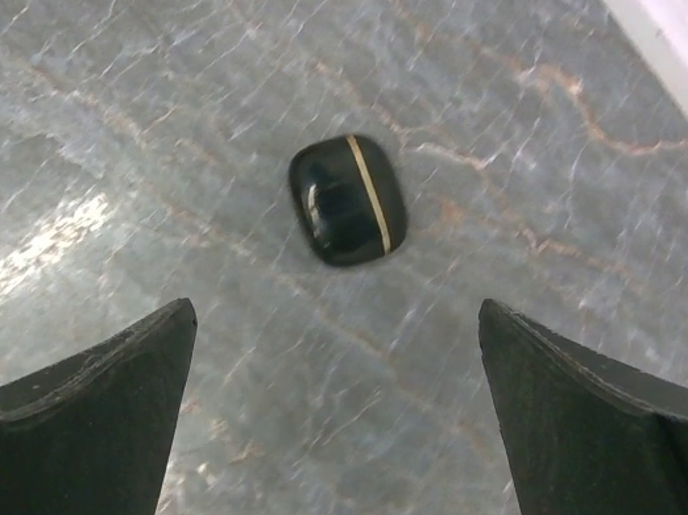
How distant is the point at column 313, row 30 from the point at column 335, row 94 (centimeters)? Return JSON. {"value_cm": 3.1}
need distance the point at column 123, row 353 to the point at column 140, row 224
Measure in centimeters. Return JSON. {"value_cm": 11.7}
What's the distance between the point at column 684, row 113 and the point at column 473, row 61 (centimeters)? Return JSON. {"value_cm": 11.7}
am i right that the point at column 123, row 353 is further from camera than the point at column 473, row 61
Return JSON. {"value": false}
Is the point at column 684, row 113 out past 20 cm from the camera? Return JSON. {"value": true}
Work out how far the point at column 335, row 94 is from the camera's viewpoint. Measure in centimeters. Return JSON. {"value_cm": 23.0}
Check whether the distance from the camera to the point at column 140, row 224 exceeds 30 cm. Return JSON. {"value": false}
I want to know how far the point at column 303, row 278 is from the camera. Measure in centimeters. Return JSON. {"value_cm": 22.2}
